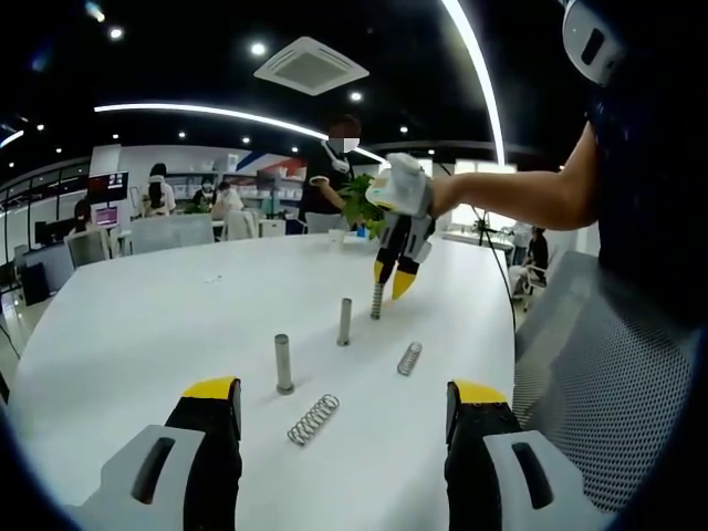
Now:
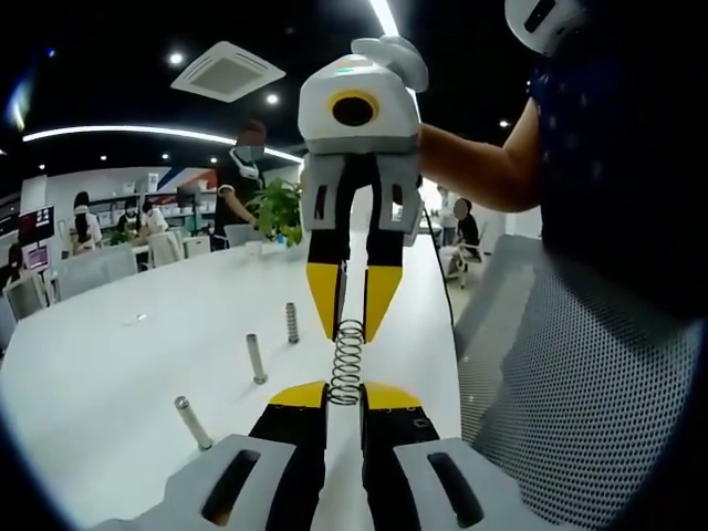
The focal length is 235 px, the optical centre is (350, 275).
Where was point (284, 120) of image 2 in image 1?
[371, 118]
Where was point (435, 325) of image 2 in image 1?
[499, 327]
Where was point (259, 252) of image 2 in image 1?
[341, 240]
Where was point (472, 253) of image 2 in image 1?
[539, 277]
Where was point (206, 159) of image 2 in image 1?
[287, 148]
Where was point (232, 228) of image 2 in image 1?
[314, 216]
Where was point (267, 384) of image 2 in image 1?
[348, 347]
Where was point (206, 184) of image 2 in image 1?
[285, 171]
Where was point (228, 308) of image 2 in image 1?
[311, 282]
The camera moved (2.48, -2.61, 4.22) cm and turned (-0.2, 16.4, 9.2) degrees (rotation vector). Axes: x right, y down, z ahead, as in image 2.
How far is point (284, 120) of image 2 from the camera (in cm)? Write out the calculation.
Same point in image 1: (371, 118)
Lens distortion: too large to triangulate
Estimated depth: about 343.5 cm
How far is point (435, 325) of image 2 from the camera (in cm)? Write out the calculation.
Same point in image 1: (499, 327)
Lens distortion: too large to triangulate
Estimated depth: about 35.9 cm
